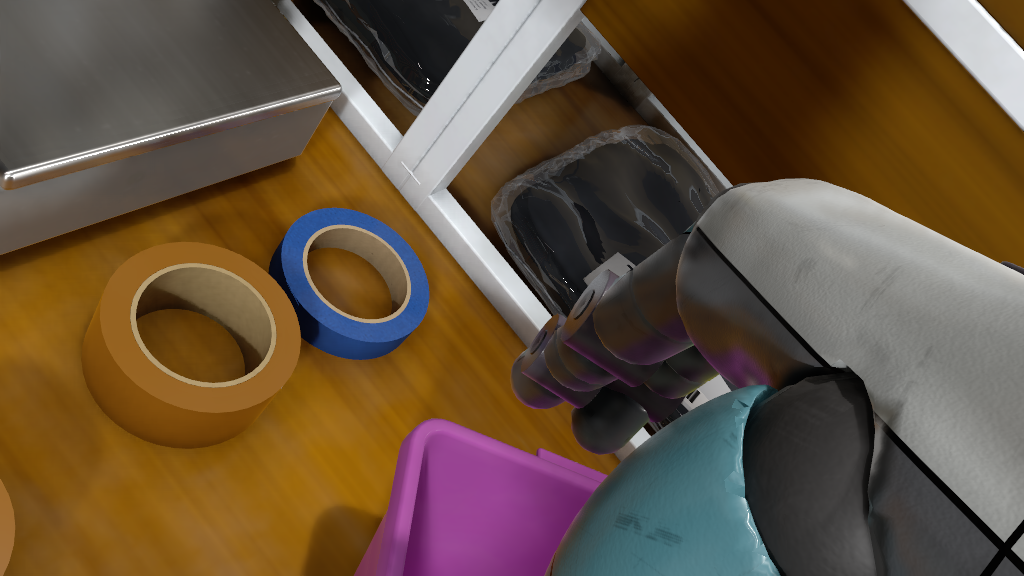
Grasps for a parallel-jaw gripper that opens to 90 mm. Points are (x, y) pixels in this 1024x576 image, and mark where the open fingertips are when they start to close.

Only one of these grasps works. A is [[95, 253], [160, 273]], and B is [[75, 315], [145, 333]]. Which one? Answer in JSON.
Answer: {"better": "B", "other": "finger_hits_object"}

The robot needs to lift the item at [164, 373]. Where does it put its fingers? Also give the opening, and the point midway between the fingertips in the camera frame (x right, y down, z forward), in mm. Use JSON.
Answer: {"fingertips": [[63, 314], [155, 337]], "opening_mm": 49, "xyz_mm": [-228, 22, 486]}

